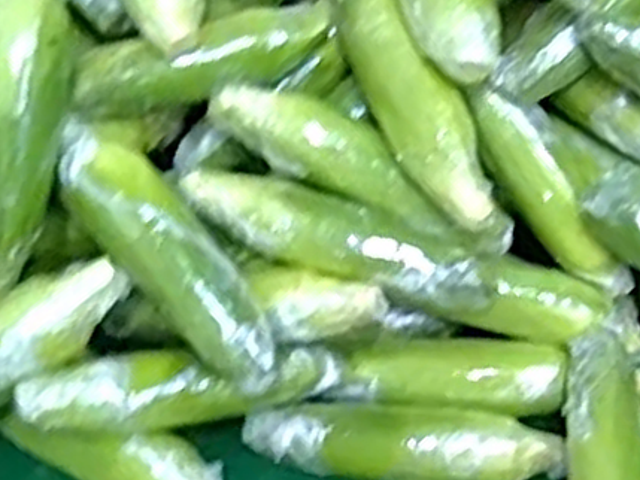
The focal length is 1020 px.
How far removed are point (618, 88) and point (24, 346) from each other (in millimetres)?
423

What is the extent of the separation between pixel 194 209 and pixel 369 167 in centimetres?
12.0

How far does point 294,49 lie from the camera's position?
712 mm

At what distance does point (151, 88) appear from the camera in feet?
2.327

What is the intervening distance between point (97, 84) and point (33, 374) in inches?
7.67

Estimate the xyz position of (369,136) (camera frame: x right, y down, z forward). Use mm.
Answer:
(34, -70, 689)

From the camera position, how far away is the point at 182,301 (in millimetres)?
652

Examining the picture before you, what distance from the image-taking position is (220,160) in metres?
0.714

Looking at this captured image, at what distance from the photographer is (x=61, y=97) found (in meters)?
0.664

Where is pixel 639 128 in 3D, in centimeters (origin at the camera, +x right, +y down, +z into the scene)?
(22.2, -7.8, 69.4)

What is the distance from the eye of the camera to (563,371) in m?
0.709

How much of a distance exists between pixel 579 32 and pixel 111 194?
322mm

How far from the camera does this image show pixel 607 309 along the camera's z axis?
2.368 feet

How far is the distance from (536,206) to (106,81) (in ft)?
0.992

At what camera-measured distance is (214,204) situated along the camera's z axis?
69.6 cm

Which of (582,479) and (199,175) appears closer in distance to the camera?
(582,479)

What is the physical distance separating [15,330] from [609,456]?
1.247ft

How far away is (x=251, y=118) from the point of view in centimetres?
69.3

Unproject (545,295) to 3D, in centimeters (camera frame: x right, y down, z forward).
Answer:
(16.2, 4.0, 72.3)
